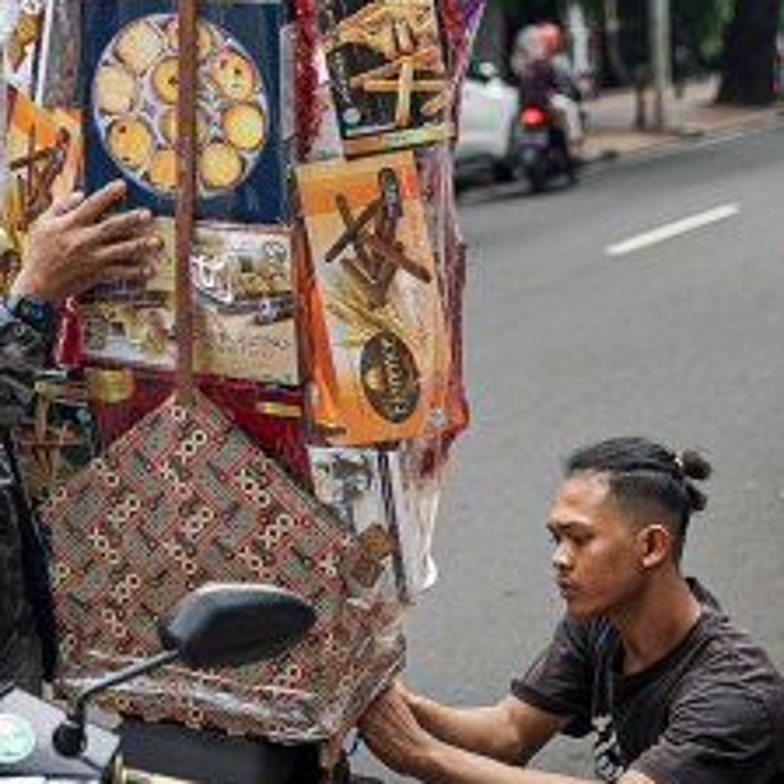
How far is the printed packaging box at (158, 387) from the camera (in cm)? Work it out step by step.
Endpoints: (90, 398), (308, 439)
True size ≈ 29.6 cm
Apparent size = √((308 − 90)² + (439 − 398)²) = 222 px
Focal length ≈ 2090 px
Depth = focal length × true size ÷ apparent size = 2090 × 29.6 ÷ 222 = 278.7 cm
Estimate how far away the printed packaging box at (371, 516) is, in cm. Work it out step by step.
Endpoints: (351, 448), (407, 605)
True size ≈ 22.0 cm
Apparent size = √((407 − 351)² + (605 − 448)²) = 167 px
Depth = focal length × true size ÷ apparent size = 2090 × 22.0 ÷ 167 = 275.3 cm
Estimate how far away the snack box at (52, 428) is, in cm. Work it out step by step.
Endpoints: (41, 372), (64, 482)
True size ≈ 15.7 cm
Apparent size = √((64 − 41)² + (482 − 372)²) = 112 px
Depth = focal length × true size ÷ apparent size = 2090 × 15.7 ÷ 112 = 293.0 cm
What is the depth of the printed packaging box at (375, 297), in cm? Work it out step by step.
Endpoints: (367, 155), (388, 443)
True size ≈ 37.9 cm
Apparent size = √((388 − 367)² + (443 − 155)²) = 289 px
Depth = focal length × true size ÷ apparent size = 2090 × 37.9 ÷ 289 = 274.1 cm
